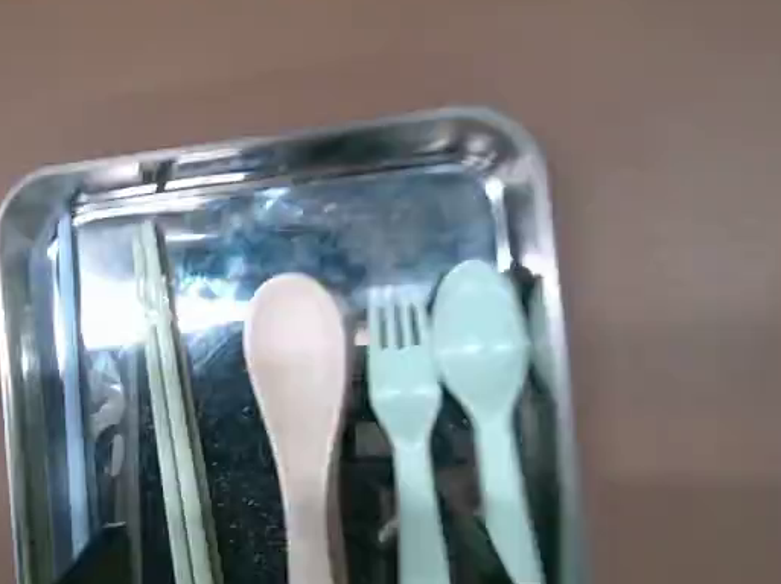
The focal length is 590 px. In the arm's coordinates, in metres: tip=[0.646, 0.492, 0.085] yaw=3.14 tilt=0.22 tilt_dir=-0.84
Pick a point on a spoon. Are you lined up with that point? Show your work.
Spoon: pixel (477, 320)
Where the gripper would land: (327, 485)
Offset right in the image ≈ 0.053 m
Offset up in the image ≈ 0.057 m
Image right, in the arm's axes = (cos(yaw), sin(yaw)) = (cos(3.14), sin(3.14)) = (-1.000, 0.002)
Image up, in the arm's axes = (-sin(yaw), cos(yaw)) = (-0.002, -1.000)
Move = offset right * image right + offset up * image up = 0.053 * (-1.000, 0.002) + 0.057 * (-0.002, -1.000) = (-0.053, -0.057) m
Target = tip + move = (0.646, 0.492) + (-0.053, -0.057) = (0.593, 0.435) m
Distance to move = sqrt((-0.053)^2 + (-0.057)^2) = 0.078 m
Lined up (within 0.02 m)? 0.078 >= 0.02, so no
